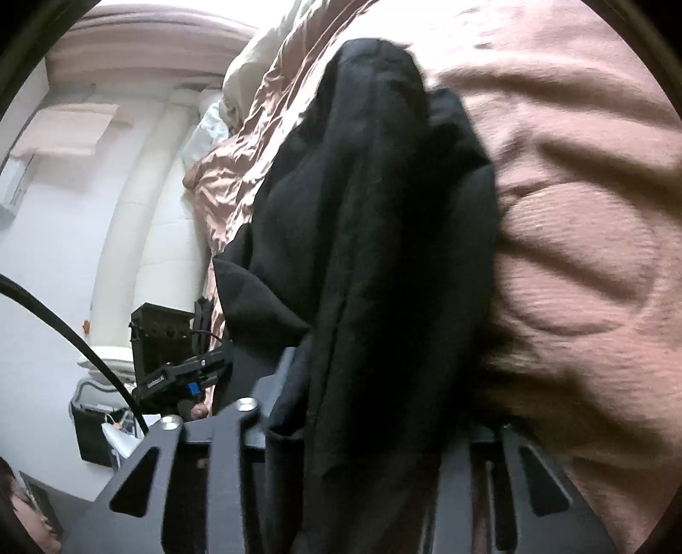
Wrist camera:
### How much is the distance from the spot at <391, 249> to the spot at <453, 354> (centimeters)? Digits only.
3.6

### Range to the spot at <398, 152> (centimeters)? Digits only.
7.9

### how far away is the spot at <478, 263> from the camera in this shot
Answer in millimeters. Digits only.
75

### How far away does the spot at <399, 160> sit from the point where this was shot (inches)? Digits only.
3.1

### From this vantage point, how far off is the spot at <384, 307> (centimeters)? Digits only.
7.5

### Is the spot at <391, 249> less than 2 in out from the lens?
no

